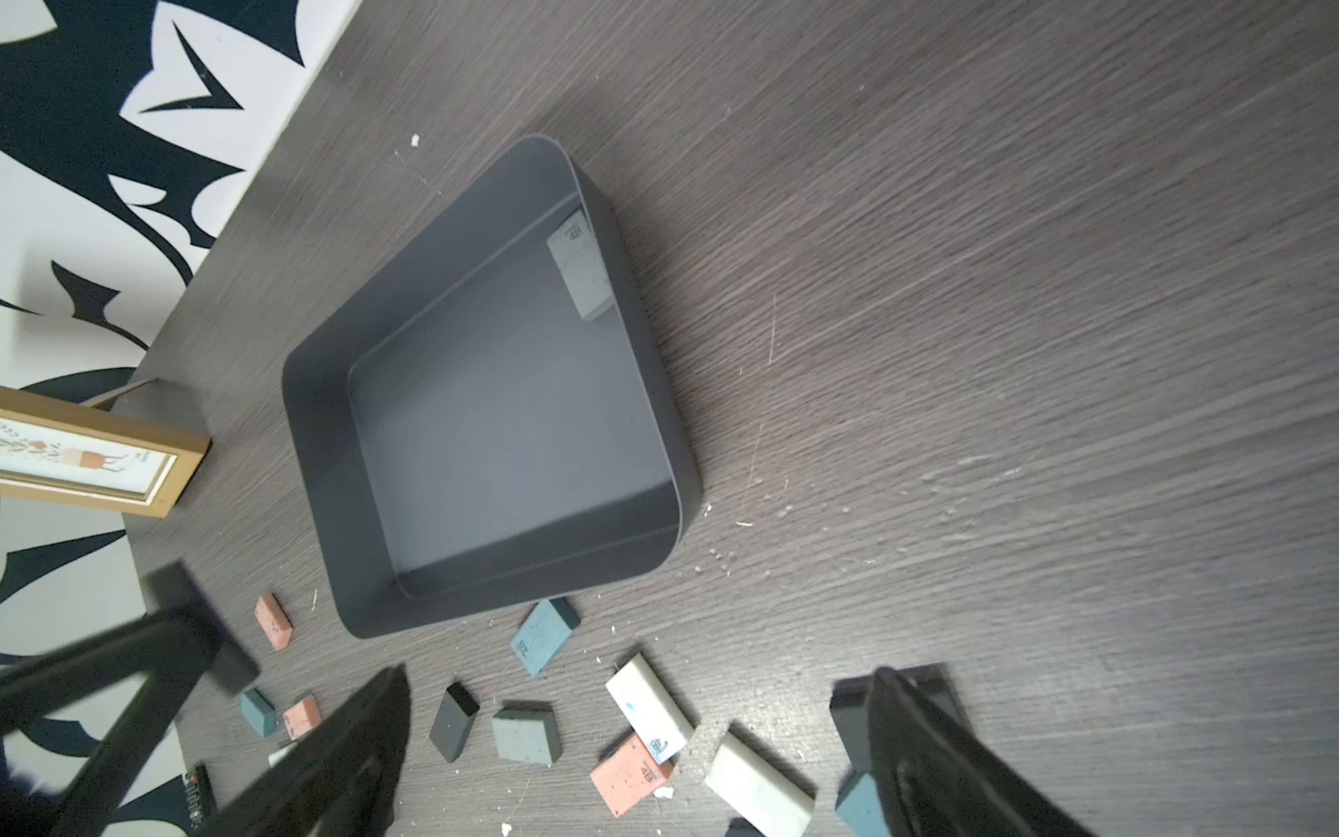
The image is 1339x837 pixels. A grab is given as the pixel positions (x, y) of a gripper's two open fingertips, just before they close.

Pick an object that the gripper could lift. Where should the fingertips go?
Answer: [[520, 692], [538, 774]]

